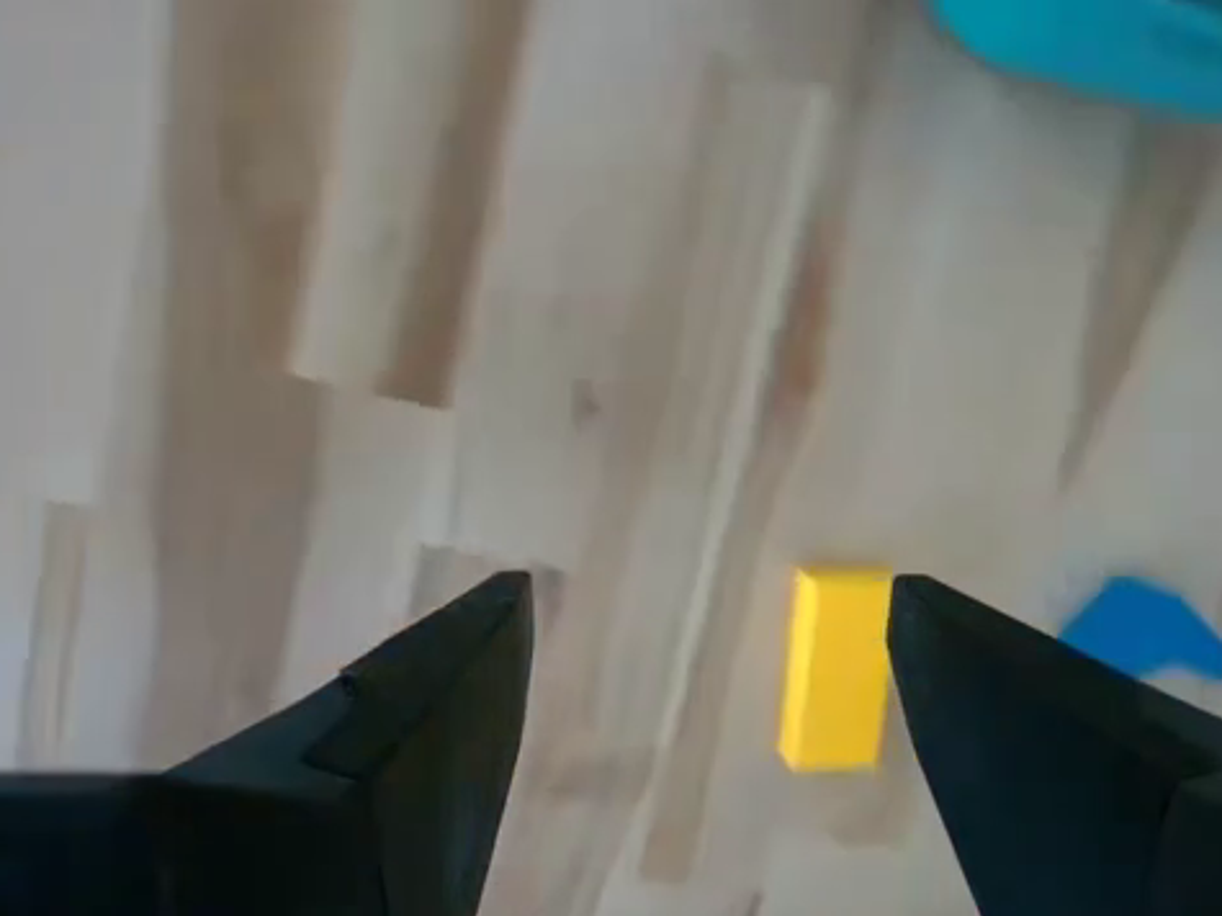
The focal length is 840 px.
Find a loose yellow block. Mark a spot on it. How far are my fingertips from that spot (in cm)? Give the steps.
Where the fingertips would meet: pixel (728, 616), depth: about 11.0 cm
Loose yellow block: pixel (837, 672), depth: about 25.5 cm
Forward = object depth - fingertip depth = 25.5 - 11.0 = 14.5 cm
Right of the fingertips: about 4.7 cm
Down from the fingertips: about 4.3 cm
Straight-line distance = sqrt(forward^2 + right^2 + down^2) = sqrt(14.5^2 + 4.7^2 + 4.3^2) = 15.8 cm
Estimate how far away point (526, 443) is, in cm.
24.3
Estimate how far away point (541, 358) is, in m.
0.24
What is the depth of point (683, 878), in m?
0.28
